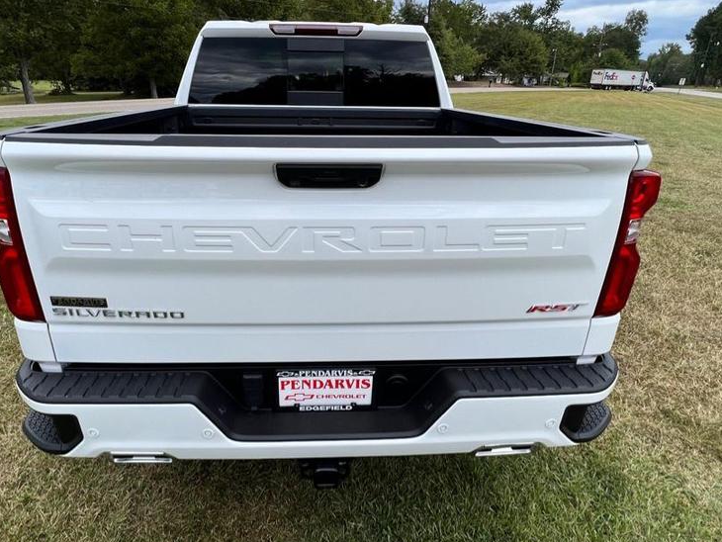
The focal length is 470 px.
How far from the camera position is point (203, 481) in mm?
2437

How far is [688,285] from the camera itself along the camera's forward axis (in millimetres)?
4732

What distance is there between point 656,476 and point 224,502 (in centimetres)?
222

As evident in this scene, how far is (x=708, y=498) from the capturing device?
8.21 feet

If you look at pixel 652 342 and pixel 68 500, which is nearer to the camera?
pixel 68 500

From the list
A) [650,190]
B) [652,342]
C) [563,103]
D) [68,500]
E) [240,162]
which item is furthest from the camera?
[563,103]

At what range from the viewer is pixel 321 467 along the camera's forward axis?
6.37 feet

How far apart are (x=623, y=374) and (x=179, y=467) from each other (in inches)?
117

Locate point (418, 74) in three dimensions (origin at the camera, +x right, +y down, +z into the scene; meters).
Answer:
(0.46, -1.60, 3.80)

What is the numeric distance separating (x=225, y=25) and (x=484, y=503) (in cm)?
362

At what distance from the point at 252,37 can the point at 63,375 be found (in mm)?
2881

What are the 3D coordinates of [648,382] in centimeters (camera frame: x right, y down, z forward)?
(193, 74, 337)

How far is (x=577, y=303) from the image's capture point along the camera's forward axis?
69.9 inches

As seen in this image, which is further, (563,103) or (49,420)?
(563,103)

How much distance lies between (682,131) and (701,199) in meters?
11.2

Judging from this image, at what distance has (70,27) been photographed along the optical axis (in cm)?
2924

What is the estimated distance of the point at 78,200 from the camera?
1414 millimetres

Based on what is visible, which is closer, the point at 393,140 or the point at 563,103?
the point at 393,140

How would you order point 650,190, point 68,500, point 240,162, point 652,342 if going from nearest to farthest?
point 240,162 → point 650,190 → point 68,500 → point 652,342

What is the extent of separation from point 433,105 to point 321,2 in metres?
49.7

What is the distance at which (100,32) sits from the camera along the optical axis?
109ft

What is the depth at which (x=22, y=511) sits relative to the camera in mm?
2180

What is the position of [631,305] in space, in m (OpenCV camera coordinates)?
(2.37, 0.29, 4.36)
